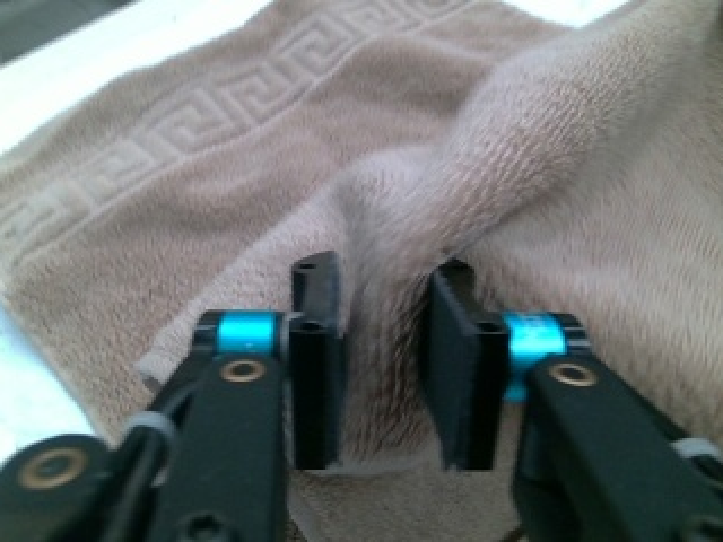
Estimate the camera's range to the spot at pixel x=477, y=254. (Unit: cm)
Answer: 12.1
Of the spot at pixel x=44, y=159 and the spot at pixel x=500, y=294, which lies nearer to the camera?
Answer: spot at pixel x=500, y=294
closer one? the spot at pixel x=25, y=134 / the spot at pixel x=172, y=497
Answer: spot at pixel x=172, y=497
I want to know how far the spot at pixel x=39, y=258 is from the camera. (Unit: cm)
Answer: 21.4
Give the depth of the spot at pixel x=68, y=299 relative to the camera. (Unit: cm)
Answer: 20.4
Q: distance between the spot at pixel x=44, y=159 and the spot at pixel x=25, y=134? (Unit: cm)
Answer: 3.3
